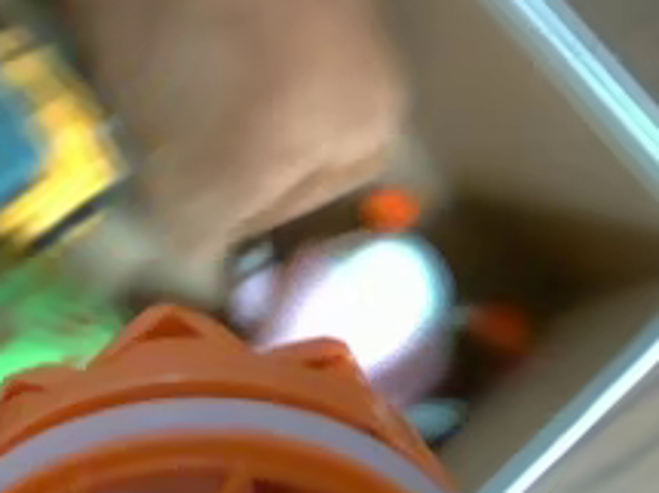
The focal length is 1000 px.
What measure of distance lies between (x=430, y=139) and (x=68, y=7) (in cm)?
11.5

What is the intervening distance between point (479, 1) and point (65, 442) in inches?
7.21

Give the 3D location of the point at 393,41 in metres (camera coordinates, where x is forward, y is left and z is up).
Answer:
(0.275, -0.016, 0.056)

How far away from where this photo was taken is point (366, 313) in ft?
0.870

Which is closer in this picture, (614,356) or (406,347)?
(614,356)

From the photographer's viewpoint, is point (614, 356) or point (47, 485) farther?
point (614, 356)

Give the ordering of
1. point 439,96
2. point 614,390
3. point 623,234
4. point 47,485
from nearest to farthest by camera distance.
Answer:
point 47,485 → point 614,390 → point 623,234 → point 439,96

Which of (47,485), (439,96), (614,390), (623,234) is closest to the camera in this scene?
(47,485)

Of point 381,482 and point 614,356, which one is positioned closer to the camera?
point 381,482

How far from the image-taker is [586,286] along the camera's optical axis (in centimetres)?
29.0

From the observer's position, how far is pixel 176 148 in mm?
239

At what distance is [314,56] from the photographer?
24.7 cm

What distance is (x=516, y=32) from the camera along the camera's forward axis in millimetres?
233

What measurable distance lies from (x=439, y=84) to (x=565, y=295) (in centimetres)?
7.4

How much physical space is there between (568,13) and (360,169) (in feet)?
0.420

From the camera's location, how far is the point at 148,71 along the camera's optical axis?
0.765 ft

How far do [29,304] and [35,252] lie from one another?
0.018 metres

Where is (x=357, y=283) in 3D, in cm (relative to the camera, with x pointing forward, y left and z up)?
(26.5, -0.6, -1.0)

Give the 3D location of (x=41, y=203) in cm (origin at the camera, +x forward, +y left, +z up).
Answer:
(24.0, 7.2, 1.1)

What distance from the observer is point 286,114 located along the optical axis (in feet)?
0.809

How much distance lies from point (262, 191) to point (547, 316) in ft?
0.326

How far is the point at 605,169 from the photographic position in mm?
244

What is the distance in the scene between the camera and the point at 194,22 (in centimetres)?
23.2
